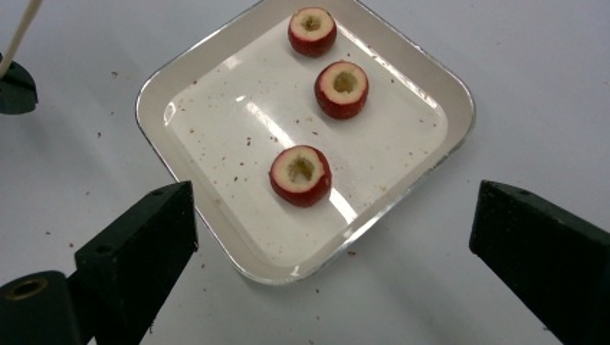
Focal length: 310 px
- What's the distance to the surface at (x=432, y=308) from the camera position?
- About 14.6 centimeters.
- From the camera, how far is the surface at (x=571, y=163)?
- About 16.4 centimeters.
- Calculate the distance from the surface at (x=432, y=308) to the surface at (x=310, y=245).
- About 6.5 centimeters.
- Which has the larger depth value, the surface at (x=488, y=301) or the surface at (x=72, y=214)?
- The surface at (x=72, y=214).
- If you stretched a string from the surface at (x=72, y=214) straight to the surface at (x=488, y=301), how long would it be?
- About 22.7 centimeters.
- depth from camera for the surface at (x=217, y=253)
- About 16.5 centimeters.
- Depth of the surface at (x=310, y=245) from the viewer?
- About 15.9 centimeters.
- Could you estimate how far the surface at (x=333, y=145) is from the camera?
- About 17.6 centimeters.
